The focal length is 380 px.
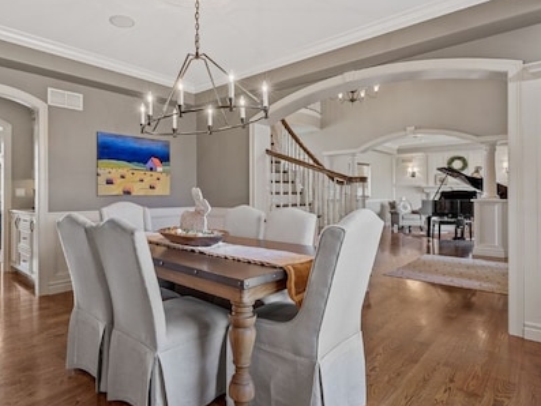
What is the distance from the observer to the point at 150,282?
173cm

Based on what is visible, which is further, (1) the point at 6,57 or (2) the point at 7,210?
(2) the point at 7,210

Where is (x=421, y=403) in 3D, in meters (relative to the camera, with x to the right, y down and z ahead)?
(0.80, 1.09, 2.21)

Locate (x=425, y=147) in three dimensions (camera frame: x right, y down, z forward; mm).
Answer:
(4788, -1746, 12645)

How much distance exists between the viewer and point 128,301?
1.86 metres

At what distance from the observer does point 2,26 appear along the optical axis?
3.17 meters

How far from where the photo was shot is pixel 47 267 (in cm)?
403

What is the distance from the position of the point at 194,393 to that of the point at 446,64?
3216mm

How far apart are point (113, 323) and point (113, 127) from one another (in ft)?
10.4

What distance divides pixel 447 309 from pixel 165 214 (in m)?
3.48

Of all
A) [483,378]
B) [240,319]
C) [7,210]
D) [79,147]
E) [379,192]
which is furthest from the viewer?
[379,192]

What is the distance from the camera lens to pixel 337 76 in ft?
13.2

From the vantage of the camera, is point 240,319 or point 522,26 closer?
point 240,319

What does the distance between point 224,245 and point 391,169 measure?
11480 mm

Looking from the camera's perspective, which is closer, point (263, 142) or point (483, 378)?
point (483, 378)

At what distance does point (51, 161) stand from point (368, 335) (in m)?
3.67

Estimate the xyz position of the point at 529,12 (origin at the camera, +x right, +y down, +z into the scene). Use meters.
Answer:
(1.82, -1.36, 2.94)

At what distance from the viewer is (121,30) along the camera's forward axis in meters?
3.38

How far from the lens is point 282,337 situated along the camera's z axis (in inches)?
73.7

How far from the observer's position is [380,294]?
14.3 feet

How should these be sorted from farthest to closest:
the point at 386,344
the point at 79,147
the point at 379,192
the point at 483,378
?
the point at 379,192
the point at 79,147
the point at 386,344
the point at 483,378

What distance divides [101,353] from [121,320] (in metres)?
0.35

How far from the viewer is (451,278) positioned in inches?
204
